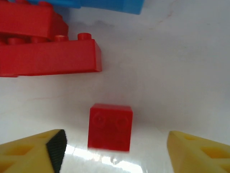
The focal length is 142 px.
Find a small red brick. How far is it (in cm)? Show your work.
Pixel: (110, 126)
Edge pixels: (88, 125), (131, 129)
Span in the image = √((131 - 88)² + (129 - 125)²) = 43 px
Physical span ≈ 3.0 cm
Depth = focal length × physical span / span in the image = 142 × 3.0 / 43 = 9.9 cm
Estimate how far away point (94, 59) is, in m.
0.091
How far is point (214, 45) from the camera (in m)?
0.117
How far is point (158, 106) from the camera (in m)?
0.121
